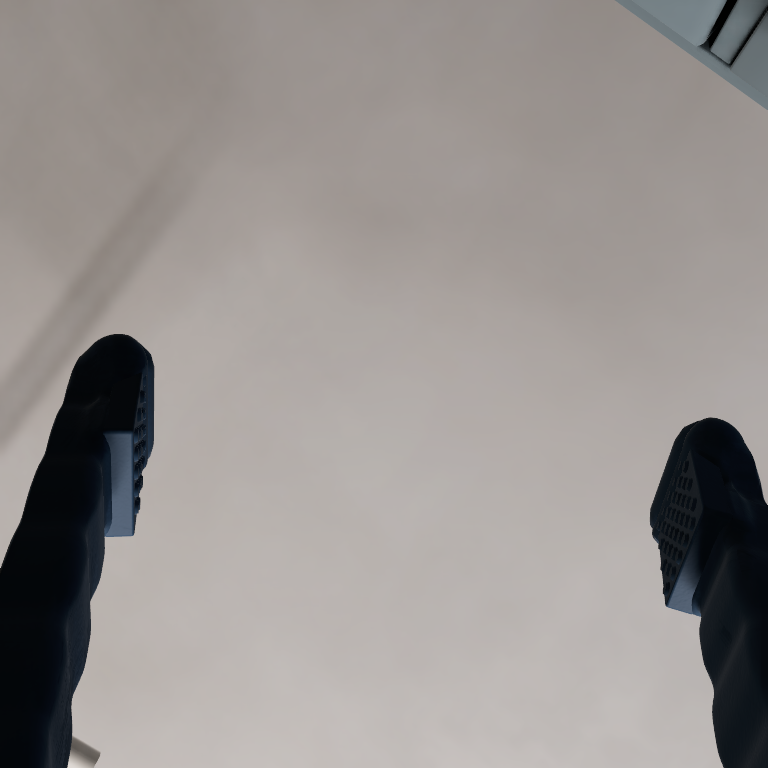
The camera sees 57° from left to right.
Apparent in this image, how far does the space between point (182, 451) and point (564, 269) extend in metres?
0.340

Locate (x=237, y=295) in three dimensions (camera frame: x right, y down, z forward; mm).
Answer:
(-120, -72, 578)

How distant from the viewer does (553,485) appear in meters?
0.530

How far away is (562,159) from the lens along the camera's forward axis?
0.523 metres

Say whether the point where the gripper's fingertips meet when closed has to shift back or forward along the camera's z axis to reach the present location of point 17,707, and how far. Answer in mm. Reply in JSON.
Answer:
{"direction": "back", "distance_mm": 97}

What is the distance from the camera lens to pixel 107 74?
1.960 feet

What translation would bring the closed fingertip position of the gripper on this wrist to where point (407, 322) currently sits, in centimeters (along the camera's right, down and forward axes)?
(1.2, -6.0, 37.3)

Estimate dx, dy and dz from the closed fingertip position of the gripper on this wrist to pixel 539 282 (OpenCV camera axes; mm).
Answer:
(109, -88, 352)

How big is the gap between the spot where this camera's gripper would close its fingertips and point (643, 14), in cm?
22.1

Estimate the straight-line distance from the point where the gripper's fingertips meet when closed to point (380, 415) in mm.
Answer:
380

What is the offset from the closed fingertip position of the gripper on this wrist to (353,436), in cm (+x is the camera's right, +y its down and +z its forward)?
(-3.1, 3.0, 38.4)

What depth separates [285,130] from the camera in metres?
0.566

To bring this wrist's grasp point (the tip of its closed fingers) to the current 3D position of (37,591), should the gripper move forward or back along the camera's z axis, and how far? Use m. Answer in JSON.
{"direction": "back", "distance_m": 0.080}

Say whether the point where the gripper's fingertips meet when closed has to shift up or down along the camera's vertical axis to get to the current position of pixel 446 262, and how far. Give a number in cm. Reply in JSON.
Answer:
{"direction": "up", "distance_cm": 10.5}

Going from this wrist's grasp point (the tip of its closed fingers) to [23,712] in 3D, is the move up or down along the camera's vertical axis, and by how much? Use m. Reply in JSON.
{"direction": "down", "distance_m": 0.025}

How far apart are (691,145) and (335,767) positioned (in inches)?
21.60

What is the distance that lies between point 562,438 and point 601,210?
0.558ft

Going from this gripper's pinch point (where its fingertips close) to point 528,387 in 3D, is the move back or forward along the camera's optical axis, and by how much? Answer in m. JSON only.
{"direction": "forward", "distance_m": 0.356}

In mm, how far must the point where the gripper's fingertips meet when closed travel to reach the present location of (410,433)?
376

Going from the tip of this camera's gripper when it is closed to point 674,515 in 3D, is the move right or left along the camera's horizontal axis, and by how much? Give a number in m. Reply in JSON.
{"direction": "right", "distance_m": 0.058}
